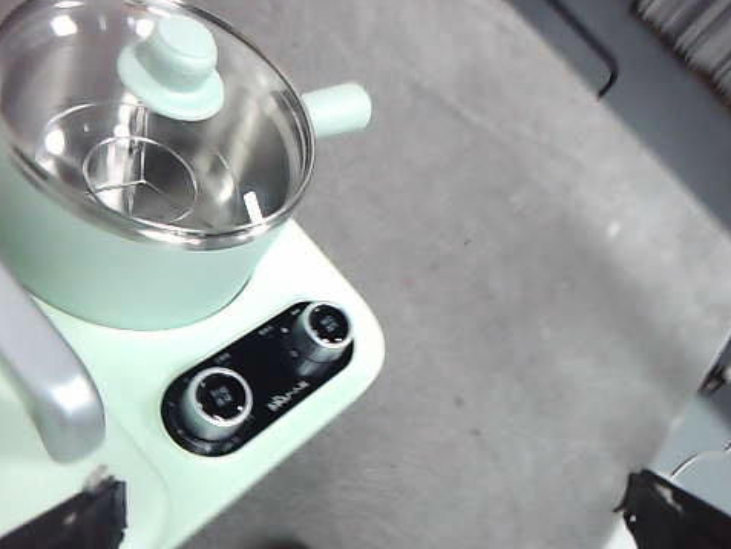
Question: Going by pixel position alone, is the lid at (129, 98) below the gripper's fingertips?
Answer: no

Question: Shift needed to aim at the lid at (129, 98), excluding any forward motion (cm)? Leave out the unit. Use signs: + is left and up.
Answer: [11.7, 5.7]

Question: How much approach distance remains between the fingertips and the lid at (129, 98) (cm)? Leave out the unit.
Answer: 23.7

